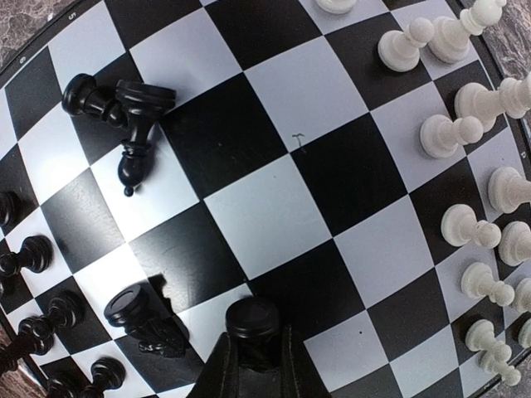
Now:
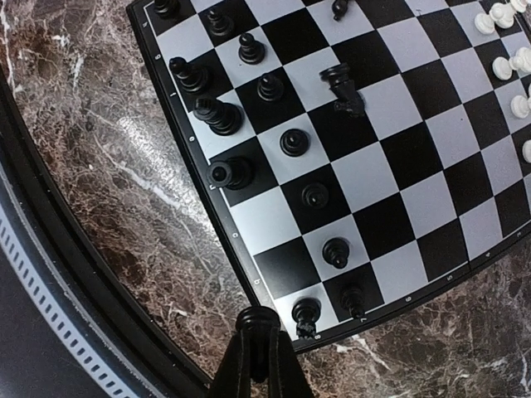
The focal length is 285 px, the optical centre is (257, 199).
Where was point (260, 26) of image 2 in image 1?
[40, 206]
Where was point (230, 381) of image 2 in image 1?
on the gripper
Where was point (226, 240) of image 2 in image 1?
out of view
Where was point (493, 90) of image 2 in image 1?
[433, 268]
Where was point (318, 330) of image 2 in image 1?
out of view
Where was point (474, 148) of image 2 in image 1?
[378, 362]
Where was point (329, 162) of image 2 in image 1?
[155, 393]
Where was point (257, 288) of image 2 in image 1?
out of view
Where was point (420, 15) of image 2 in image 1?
[300, 146]
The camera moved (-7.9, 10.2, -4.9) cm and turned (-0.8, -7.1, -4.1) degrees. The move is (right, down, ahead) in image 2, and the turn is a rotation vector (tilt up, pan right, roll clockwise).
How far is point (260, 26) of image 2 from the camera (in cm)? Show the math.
In image 1: (40, 206)
Lens distortion: too large to triangulate
Estimated depth ≈ 15.3 cm
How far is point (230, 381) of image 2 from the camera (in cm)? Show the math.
In image 1: it moves with the camera, so can't triangulate
Estimated depth ≈ 6.3 cm
